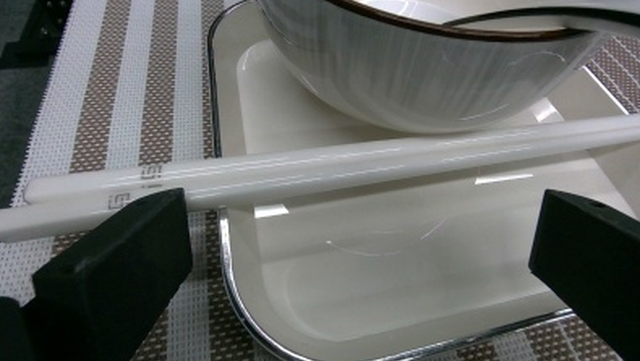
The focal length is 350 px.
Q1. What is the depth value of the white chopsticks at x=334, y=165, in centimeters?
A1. 10.3 centimeters.

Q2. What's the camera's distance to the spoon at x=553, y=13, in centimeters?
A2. 7.2 centimeters.

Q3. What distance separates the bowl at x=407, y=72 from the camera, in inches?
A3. 3.2 inches.

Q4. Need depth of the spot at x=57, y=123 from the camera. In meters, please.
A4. 0.135 meters.

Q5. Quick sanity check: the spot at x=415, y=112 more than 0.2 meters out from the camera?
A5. No.

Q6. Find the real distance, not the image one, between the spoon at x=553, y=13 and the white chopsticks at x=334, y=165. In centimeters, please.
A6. 6.3 centimeters.

